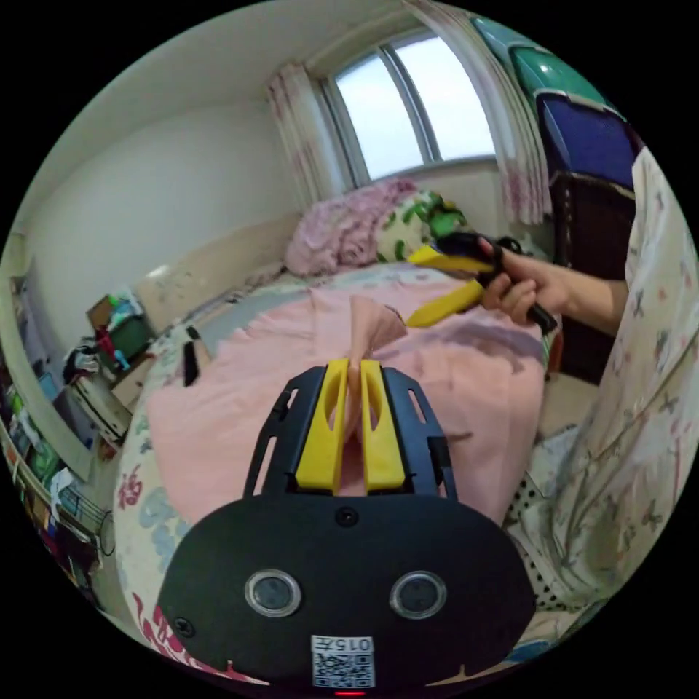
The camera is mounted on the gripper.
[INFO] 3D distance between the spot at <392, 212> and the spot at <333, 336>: 1.27 m
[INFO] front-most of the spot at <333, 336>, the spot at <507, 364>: The spot at <507, 364>
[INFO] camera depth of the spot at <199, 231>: 2.03 m
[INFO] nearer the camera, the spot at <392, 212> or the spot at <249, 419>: The spot at <249, 419>
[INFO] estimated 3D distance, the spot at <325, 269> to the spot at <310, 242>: 0.44 m
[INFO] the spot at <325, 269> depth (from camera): 1.41 m
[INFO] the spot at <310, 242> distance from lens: 1.60 m
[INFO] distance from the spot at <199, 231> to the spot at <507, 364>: 3.42 m
